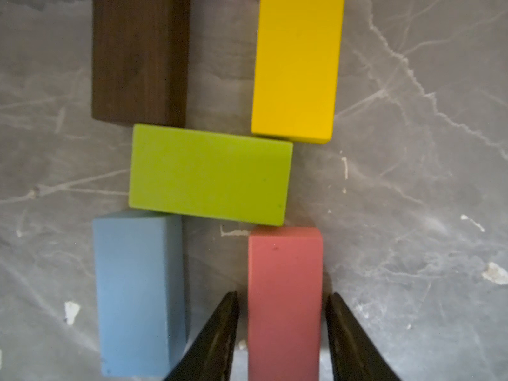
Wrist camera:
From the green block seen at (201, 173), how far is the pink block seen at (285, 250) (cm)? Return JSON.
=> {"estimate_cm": 4.2}
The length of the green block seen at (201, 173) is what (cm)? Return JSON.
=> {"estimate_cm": 5.9}
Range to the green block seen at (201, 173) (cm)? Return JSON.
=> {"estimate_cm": 8.0}
